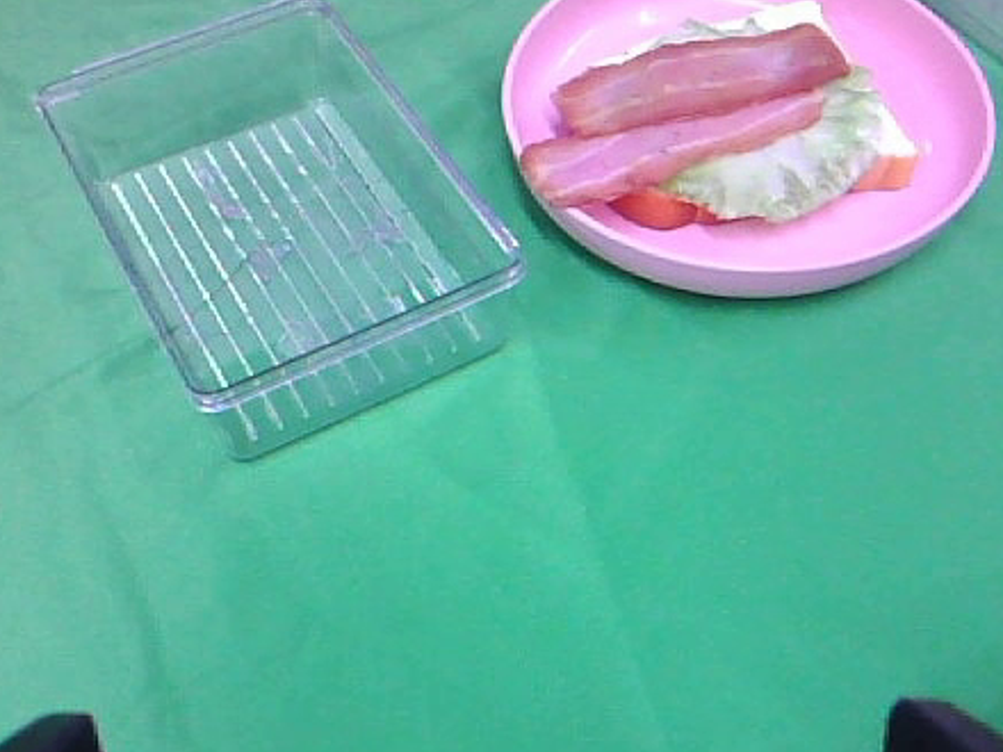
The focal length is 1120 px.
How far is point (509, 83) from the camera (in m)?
0.496
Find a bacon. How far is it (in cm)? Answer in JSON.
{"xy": [705, 74], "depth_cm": 49.3}
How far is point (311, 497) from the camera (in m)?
0.418
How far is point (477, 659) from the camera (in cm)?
38.3
